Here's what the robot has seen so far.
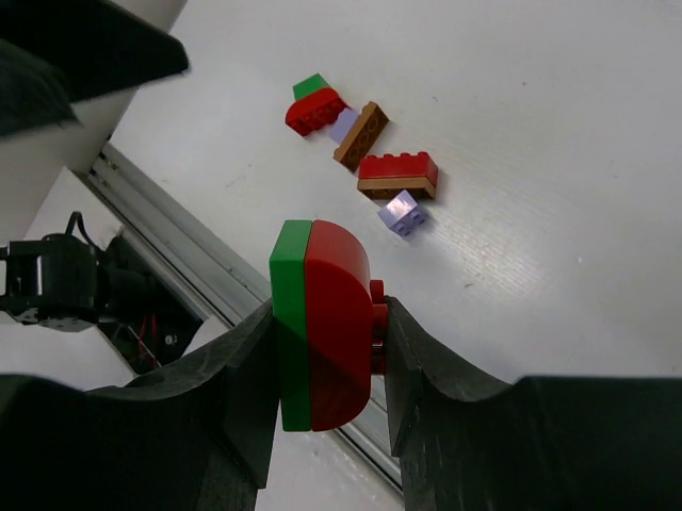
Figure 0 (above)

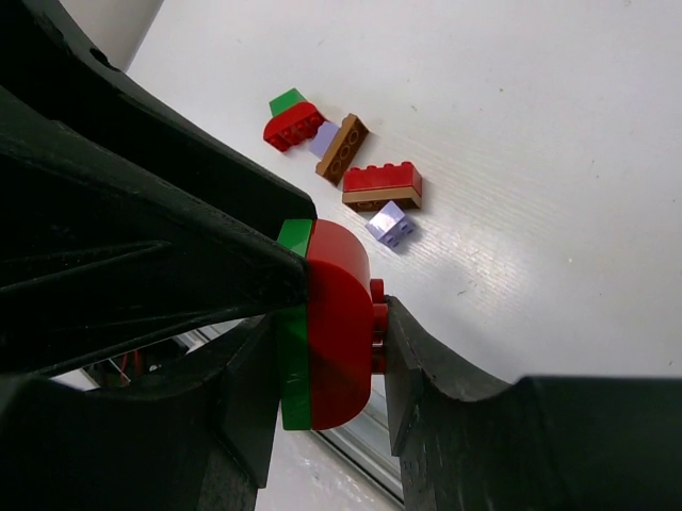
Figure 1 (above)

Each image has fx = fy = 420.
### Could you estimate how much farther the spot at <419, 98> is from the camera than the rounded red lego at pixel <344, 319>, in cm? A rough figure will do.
27

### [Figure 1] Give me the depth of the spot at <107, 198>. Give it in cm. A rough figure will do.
9

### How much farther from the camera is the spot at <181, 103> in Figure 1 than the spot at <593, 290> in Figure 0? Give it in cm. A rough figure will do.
22

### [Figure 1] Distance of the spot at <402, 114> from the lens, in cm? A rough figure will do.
39

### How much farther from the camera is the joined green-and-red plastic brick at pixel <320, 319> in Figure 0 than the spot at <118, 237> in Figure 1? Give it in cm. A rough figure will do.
3

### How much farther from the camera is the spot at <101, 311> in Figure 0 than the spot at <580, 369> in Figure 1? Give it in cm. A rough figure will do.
13

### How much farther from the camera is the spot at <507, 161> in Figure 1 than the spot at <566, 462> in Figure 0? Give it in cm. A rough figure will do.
32

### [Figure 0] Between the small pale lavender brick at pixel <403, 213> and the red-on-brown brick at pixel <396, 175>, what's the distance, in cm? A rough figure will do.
4

